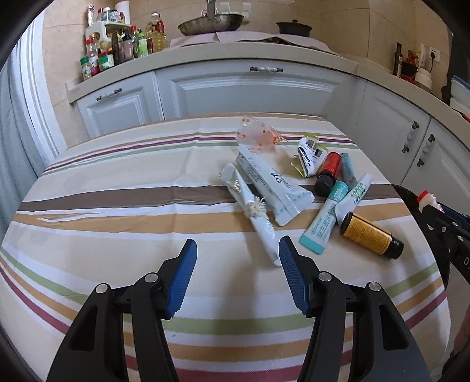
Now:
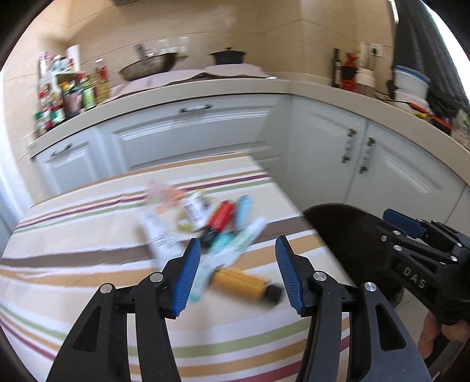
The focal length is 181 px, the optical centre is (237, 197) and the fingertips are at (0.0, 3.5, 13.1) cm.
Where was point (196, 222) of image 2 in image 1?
[309, 167]
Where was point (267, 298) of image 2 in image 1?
[390, 253]
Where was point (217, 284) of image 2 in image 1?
[348, 232]
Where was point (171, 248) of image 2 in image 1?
[291, 187]
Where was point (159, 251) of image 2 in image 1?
[279, 189]
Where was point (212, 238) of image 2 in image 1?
[332, 184]
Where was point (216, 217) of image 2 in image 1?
[331, 164]
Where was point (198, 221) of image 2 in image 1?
[311, 166]
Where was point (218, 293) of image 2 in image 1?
[342, 244]
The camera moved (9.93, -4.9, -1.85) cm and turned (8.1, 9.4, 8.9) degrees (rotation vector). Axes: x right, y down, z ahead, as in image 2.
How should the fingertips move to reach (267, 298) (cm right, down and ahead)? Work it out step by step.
In image 1: (390, 253)
Lens distortion: too large to triangulate
Depth ~ 14.8 cm
Right of the camera ~ 2.8 cm
Down from the camera ~ 9.5 cm
Offset = (right, down, depth) - fingertips = (2.8, 9.5, 14.8) - (0.0, 3.5, 13.1) = (2.8, 6.0, 1.7) cm
If I closed now, would that point be between the fingertips? no
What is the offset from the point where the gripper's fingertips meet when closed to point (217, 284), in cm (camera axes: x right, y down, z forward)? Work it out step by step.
In image 1: (348, 232)
Lens distortion: too large to triangulate
Depth ~ 16.3 cm
Right of the camera ~ -2.0 cm
Down from the camera ~ 8.7 cm
Offset = (right, down, depth) - fingertips = (-2.0, 8.7, 16.3) - (0.0, 3.5, 13.1) = (-2.0, 5.2, 3.2) cm
If I closed now, would that point be between the fingertips? no
